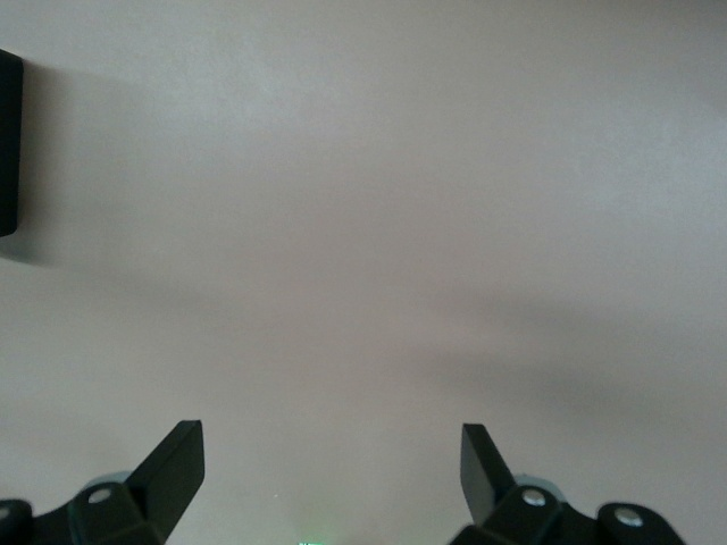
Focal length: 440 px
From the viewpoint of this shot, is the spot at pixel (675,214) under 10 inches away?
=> no
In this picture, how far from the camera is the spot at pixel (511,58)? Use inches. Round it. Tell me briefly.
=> It's roughly 19 inches from the lens.
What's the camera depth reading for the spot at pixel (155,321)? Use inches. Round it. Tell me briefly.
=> Close to 23 inches.
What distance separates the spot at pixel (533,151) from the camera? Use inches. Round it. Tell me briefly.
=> Around 20 inches.
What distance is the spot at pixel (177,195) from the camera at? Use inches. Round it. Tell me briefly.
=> It's 22 inches away.
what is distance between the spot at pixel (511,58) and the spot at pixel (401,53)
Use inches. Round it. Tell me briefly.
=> About 5 inches, straight-line.
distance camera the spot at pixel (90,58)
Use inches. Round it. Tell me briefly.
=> The camera is 21 inches from the spot at pixel (90,58).
